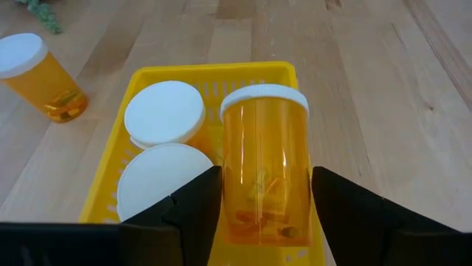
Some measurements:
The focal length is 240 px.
[request] To pan the camera from the white cap at (x=23, y=48) toward the translucent orange pill bottle at (x=264, y=109), which way should it turn, right or left?
[reply] right
[request] Were the wrist camera rolled upside down about its lens axis, would the translucent orange pill bottle at (x=264, y=109) show up to the left or right of the white cap at (x=23, y=48)?
[reply] left
[request] Suppose the image is mirrored top-to-bottom; is the white cap at (x=23, y=48) then positioned lower in it than the translucent orange pill bottle at (x=264, y=109)?
[reply] yes
[request] To crop the white cap at (x=23, y=48) out of the photo while keeping the translucent orange pill bottle at (x=264, y=109), which edge should you trim from: top or bottom?
[reply] top
